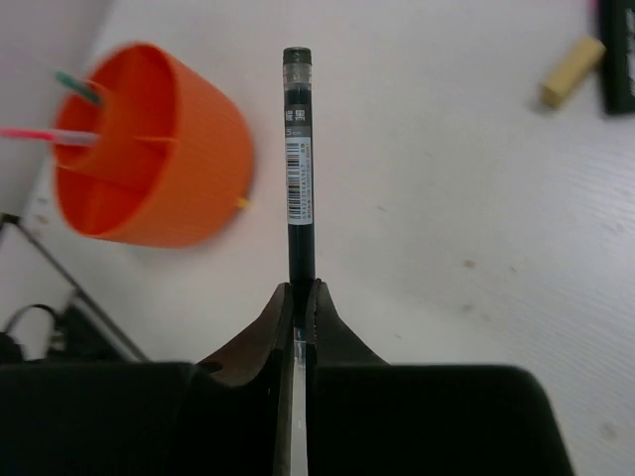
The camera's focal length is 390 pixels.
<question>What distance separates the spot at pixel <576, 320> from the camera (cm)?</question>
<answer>21.1</answer>
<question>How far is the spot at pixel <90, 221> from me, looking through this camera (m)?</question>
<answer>0.283</answer>
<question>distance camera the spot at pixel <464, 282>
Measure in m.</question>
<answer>0.242</answer>
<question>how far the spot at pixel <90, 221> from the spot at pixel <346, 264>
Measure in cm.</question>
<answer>18.8</answer>
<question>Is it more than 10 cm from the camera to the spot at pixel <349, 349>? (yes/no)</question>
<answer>No</answer>
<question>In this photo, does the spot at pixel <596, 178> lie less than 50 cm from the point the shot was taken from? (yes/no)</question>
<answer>Yes</answer>
